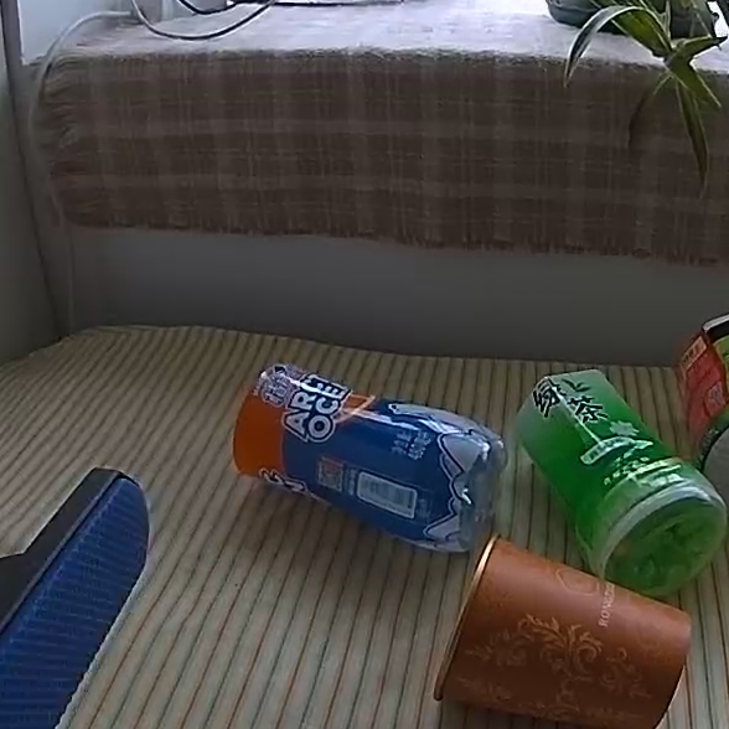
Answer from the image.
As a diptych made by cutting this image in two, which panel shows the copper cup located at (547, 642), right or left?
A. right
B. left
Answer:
A.
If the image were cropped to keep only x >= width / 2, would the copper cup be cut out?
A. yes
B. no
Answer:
B.
